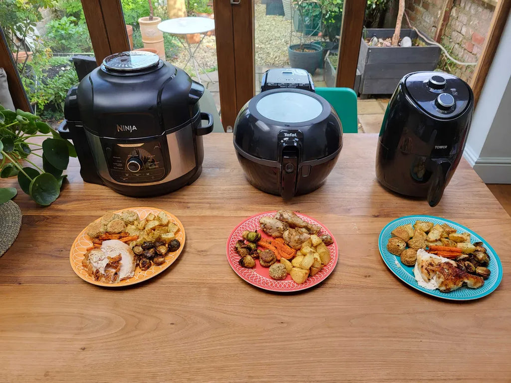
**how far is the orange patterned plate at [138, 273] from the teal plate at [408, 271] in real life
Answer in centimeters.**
60.0

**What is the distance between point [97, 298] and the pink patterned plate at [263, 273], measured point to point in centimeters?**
36.4

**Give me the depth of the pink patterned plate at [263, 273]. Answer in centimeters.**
110.7

